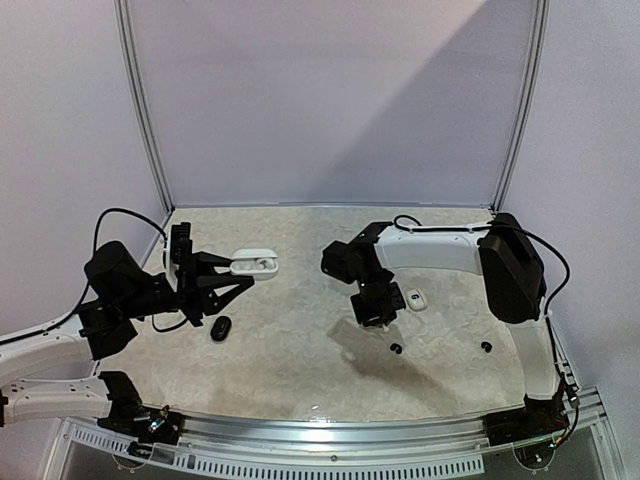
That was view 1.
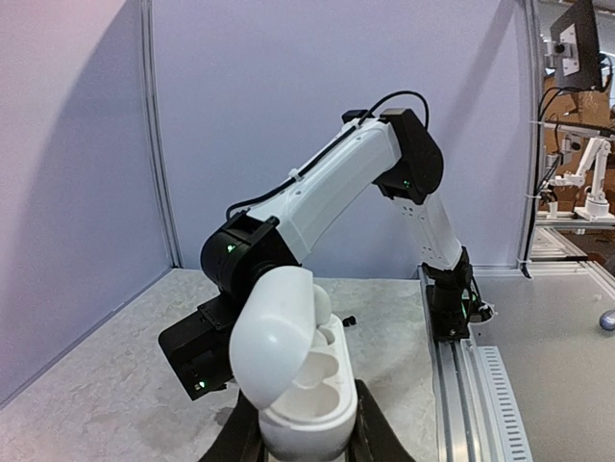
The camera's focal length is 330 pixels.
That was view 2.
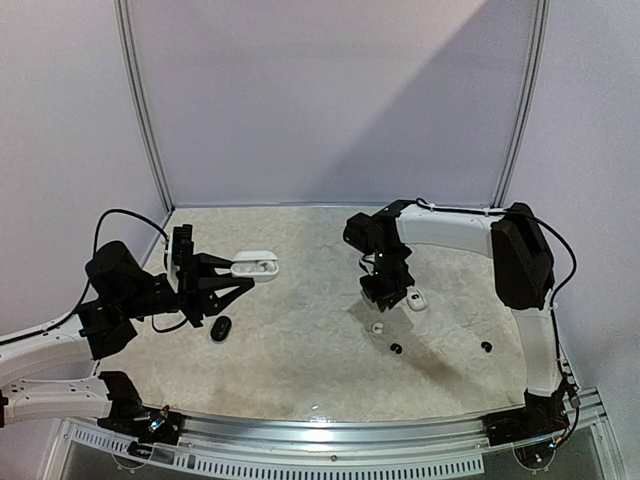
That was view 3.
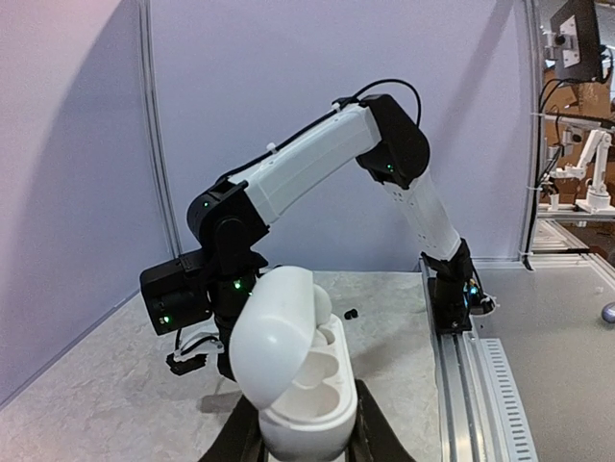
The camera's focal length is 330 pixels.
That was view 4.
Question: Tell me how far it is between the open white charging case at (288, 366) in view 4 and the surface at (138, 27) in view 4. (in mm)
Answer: 1048 mm

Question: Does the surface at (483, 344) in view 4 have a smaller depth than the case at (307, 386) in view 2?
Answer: no

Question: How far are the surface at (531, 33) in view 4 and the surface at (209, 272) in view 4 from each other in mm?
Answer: 839 mm

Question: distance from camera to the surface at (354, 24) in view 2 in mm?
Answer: 668 mm

